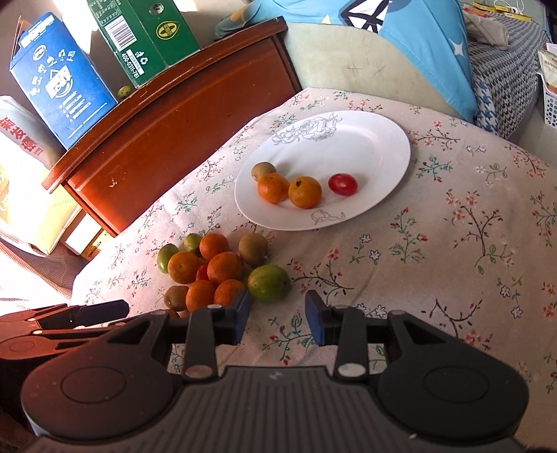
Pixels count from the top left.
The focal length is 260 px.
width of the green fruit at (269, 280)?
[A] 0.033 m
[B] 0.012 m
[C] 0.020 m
A
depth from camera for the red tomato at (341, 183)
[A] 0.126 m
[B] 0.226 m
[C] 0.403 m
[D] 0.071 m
B
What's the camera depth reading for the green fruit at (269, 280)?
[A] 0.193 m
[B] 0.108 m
A
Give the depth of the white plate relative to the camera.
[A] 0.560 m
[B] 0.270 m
B
